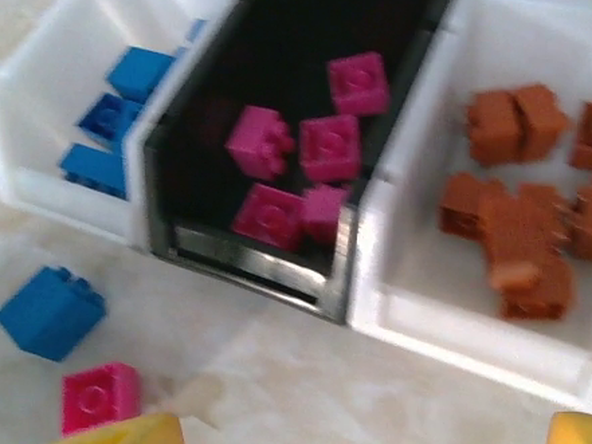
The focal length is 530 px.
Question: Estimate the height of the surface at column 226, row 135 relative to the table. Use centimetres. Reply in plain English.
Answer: Relative to the table, the height of the surface at column 226, row 135 is 4.0 centimetres.

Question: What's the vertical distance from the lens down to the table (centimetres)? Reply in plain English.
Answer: The camera is 27.1 centimetres above the table.

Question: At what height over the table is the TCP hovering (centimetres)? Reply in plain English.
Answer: The fingertips are 17.3 centimetres off the table.

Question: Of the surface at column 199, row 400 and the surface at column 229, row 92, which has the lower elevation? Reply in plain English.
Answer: Of the surface at column 199, row 400 and the surface at column 229, row 92, the surface at column 199, row 400 is lower.

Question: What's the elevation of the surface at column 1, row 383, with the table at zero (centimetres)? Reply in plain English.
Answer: Measured up from the table, the surface at column 1, row 383 is at 0.0 centimetres.

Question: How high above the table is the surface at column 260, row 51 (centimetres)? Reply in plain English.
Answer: The surface at column 260, row 51 is 5.3 centimetres above the table.

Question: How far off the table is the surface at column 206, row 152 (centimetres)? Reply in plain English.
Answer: Relative to the table, the height of the surface at column 206, row 152 is 4.7 centimetres.

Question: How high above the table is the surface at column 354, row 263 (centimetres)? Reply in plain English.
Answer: The surface at column 354, row 263 is 5.7 centimetres above the table.

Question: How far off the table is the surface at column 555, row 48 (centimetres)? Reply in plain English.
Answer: Measured up from the table, the surface at column 555, row 48 is at 5.5 centimetres.

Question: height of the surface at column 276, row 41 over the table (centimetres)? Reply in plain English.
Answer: Relative to the table, the height of the surface at column 276, row 41 is 4.5 centimetres.

